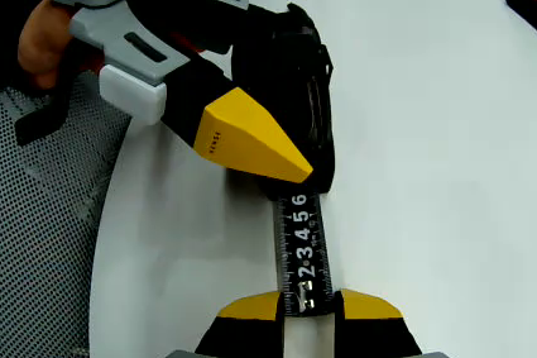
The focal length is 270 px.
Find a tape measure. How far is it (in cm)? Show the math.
Pixel: (302, 261)
Edges: (277, 259), (326, 252)
Size in the image = sqrt((326 - 277)^2 + (259 - 252)^2) = 49 px
Real size ≈ 2.3 cm
Distance = focal length * real size / size in the image = 270 * 2.3 / 49 = 12.7 cm
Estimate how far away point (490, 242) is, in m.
0.13
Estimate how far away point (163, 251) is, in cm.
14.9
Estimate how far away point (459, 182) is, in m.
0.16
